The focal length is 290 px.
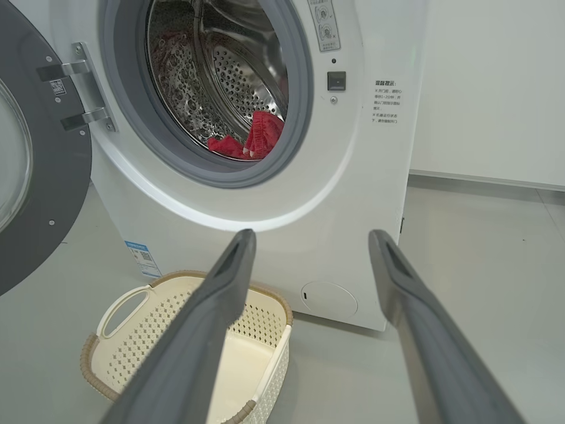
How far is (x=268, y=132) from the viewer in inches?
19.25

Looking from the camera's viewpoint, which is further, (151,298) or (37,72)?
(151,298)

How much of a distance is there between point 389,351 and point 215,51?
0.794 m

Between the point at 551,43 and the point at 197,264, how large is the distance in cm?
97.0

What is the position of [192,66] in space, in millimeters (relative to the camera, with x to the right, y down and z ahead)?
(-222, -358, 750)

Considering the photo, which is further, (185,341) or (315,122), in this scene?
(315,122)

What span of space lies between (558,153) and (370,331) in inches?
29.78

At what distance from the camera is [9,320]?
0.671 m

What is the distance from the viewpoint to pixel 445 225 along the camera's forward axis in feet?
2.707

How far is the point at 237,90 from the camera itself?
31.01 inches

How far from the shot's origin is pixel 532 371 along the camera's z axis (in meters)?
0.441

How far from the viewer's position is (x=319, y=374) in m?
0.493

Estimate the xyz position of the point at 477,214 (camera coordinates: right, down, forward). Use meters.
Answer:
(0.604, 0.005, 0.851)

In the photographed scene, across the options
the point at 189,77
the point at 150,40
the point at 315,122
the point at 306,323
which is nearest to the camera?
the point at 315,122

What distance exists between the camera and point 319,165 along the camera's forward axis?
406 millimetres

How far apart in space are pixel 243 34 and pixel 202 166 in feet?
1.291

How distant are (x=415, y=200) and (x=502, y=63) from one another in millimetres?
433

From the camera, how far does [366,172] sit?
0.368m

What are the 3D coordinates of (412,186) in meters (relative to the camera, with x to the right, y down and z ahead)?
(0.476, -0.093, 1.034)

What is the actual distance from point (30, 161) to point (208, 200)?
24.4cm

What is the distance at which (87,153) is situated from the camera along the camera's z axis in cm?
48.6

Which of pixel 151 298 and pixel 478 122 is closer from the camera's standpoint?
pixel 151 298

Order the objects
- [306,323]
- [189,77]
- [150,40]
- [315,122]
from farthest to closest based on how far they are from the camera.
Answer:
[189,77], [306,323], [150,40], [315,122]
